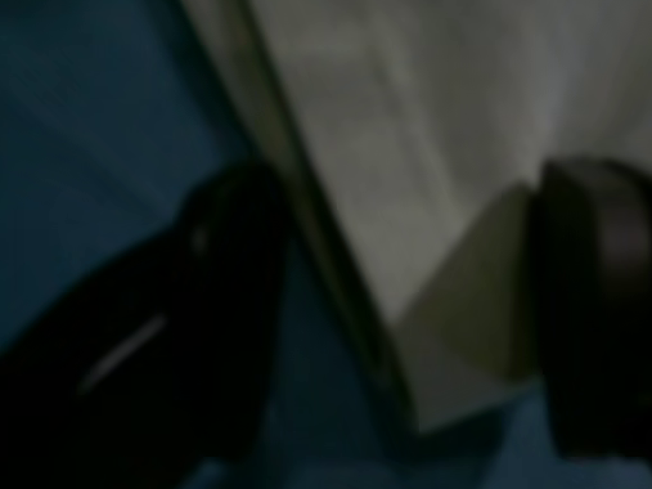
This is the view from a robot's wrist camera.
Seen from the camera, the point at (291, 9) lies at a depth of 110 millimetres.
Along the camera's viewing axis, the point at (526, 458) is 120 millimetres out.
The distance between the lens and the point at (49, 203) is 126 millimetres.
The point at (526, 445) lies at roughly 120 millimetres from the camera.
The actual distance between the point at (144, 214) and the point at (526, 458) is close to 79 millimetres.
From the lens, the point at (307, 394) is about 124 millimetres away.
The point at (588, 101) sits 109 millimetres from the camera.
